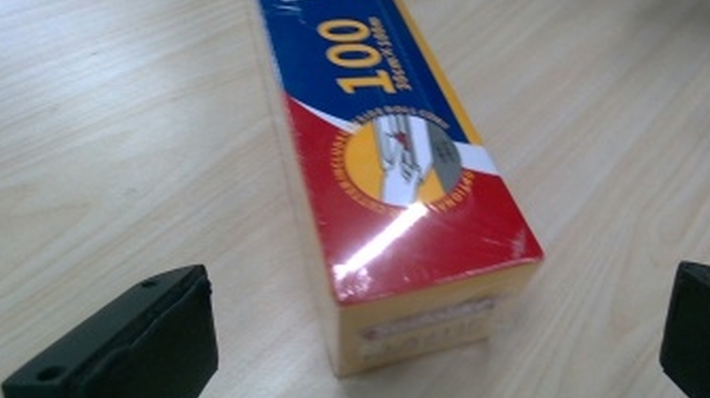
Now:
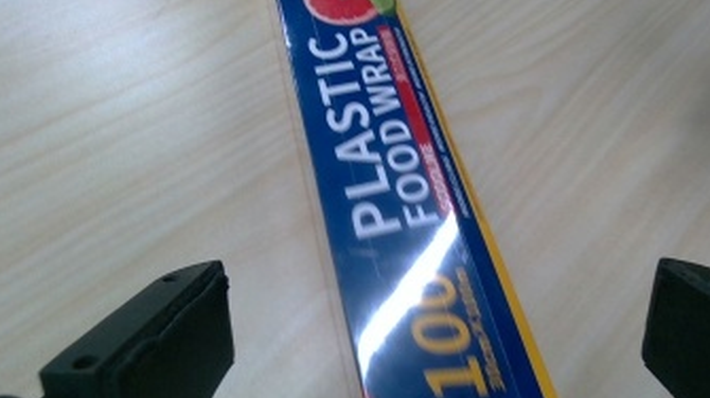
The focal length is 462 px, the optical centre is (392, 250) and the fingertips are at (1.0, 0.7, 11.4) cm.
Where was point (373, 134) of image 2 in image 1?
out of view
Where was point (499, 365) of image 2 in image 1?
[406, 75]
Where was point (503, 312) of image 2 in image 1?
[413, 49]
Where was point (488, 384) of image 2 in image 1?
[395, 86]
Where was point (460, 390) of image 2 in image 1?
[369, 89]
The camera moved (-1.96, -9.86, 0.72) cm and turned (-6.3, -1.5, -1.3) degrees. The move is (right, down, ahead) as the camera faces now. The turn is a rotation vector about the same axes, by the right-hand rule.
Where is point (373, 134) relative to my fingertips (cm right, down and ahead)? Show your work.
In image 1: out of view, so can't triangulate
Depth by eye ≈ 16.4 cm
Right of the camera = (x − centre x) × depth / focal length = (373 − 392) × 16.4 / 462 = -0.7 cm
Down from the camera = (y − centre y) × depth / focal length = (134 − 250) × 16.4 / 462 = -4.1 cm
Offset = (right, down, depth) − fingertips = (-0.7, -4.1, 16.4) − (1.0, 0.7, 11.4) = (-1.7, -4.8, 5.0) cm
Between the fingers? no
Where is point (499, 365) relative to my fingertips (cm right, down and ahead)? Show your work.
In image 1: (406, 75)
Lens distortion: small
With the camera's turn undone = (406, 75) rotated by (6.3, 1.5, 1.3) degrees = (424, 14)
Shift in y = 14 − 365 = -351 px
Pixels from centre = 14 − 250 = -236 px
Depth = (focal length × move down − pixels from centre × move ahead) / shift = (462 × (-9.86) − (-236) × 0.72) / (-351) = (-4555.32 − (-169.92)) / (-351) = -4385.4 / (-351) = 12.5 cm
Right of the camera = (x − centre x) × depth / focal length = (499 − 392) × 12.5 / 462 = 2.9 cm
Down from the camera = (y − centre y) × depth / focal length = (365 − 250) × 12.5 / 462 = 3.1 cm
Offset = (right, down, depth) − fingertips = (2.9, 3.1, 12.5) − (1.0, 0.7, 11.4) = (1.9, 2.4, 1.1) cm
Between the fingers? no
